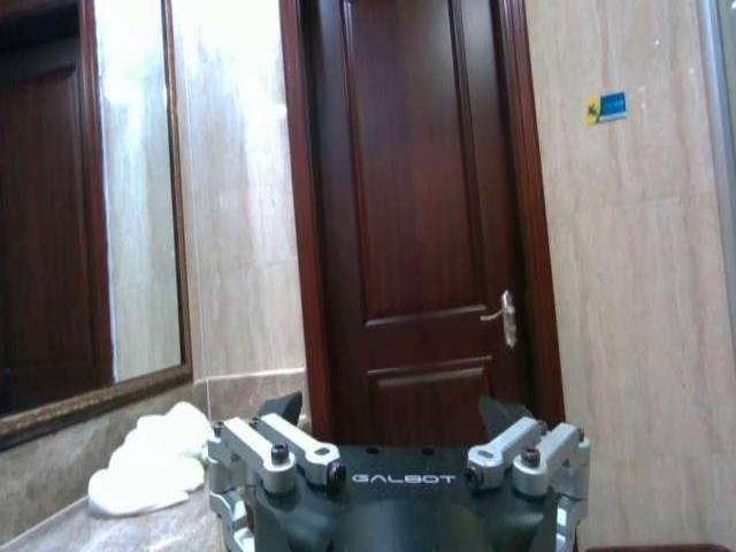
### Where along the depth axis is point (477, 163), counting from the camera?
1.3m

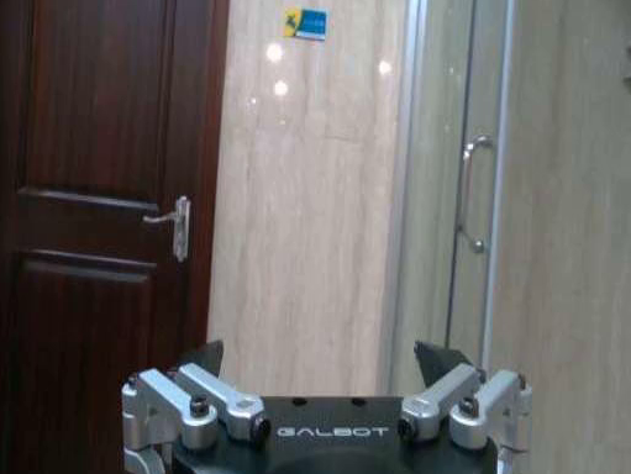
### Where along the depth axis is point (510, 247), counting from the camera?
1.2m

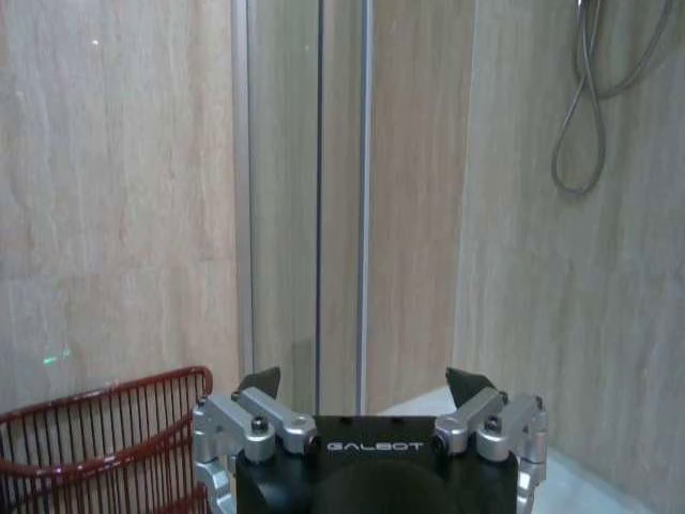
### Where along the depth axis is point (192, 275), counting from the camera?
0.9m

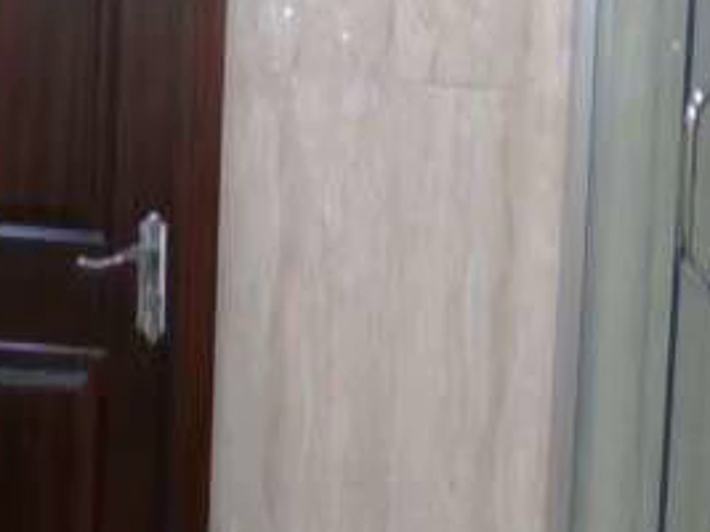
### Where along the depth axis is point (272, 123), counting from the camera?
1.3m

